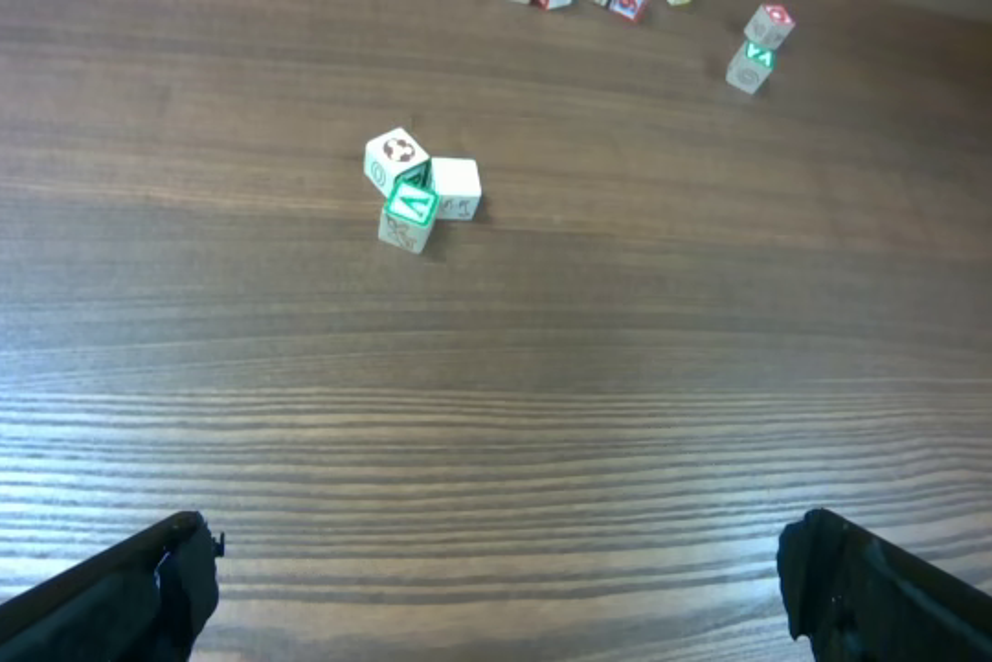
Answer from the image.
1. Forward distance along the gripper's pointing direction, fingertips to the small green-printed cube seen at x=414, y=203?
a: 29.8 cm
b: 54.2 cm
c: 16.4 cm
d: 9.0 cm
a
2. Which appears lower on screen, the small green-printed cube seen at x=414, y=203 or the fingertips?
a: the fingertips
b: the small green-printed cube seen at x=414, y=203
a
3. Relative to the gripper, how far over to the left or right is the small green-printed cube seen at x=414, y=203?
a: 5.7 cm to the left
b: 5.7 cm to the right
a
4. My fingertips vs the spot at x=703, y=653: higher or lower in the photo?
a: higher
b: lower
a
